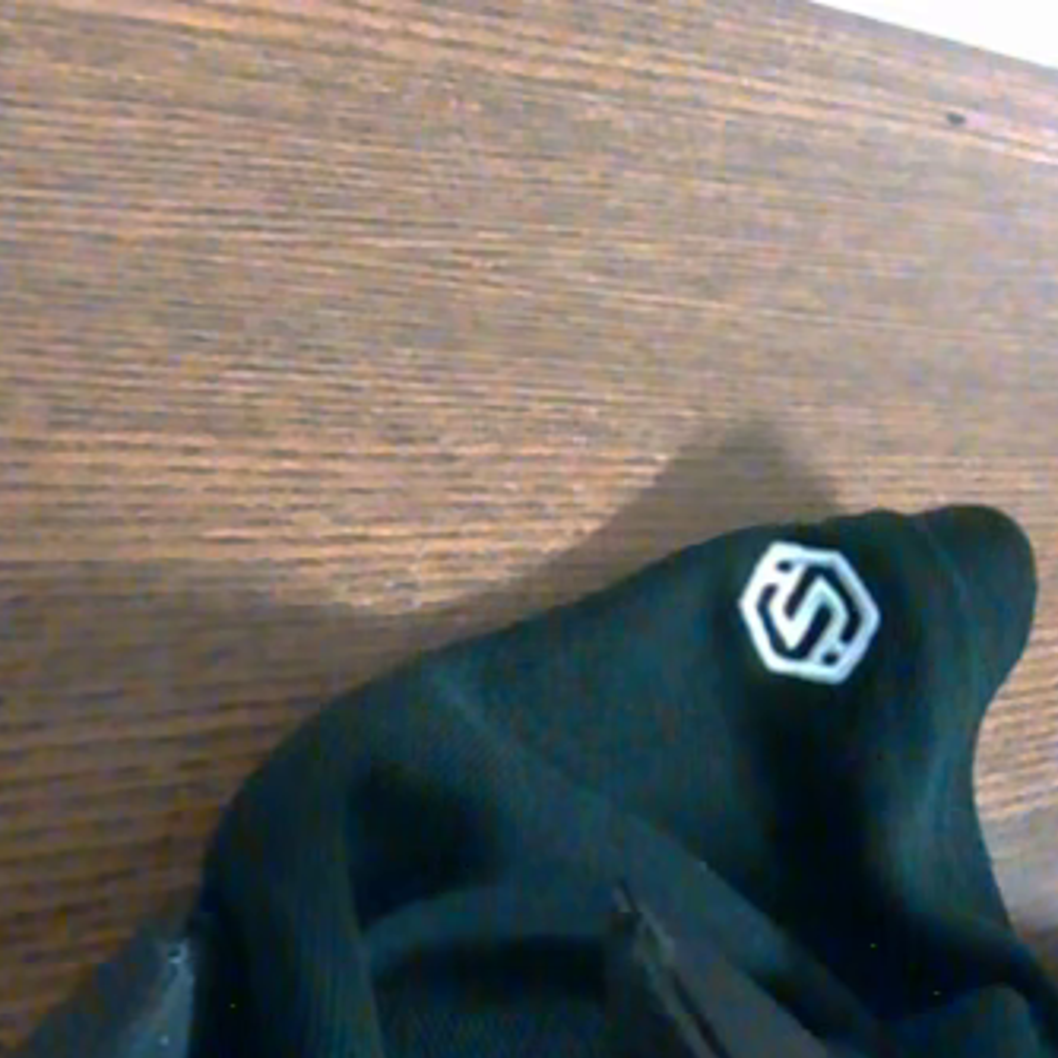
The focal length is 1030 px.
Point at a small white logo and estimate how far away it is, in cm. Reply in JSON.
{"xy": [806, 603], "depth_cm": 13.3}
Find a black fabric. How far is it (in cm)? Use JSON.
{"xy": [587, 755], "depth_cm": 12.4}
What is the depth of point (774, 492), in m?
0.16
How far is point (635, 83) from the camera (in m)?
0.16
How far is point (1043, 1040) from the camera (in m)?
0.14
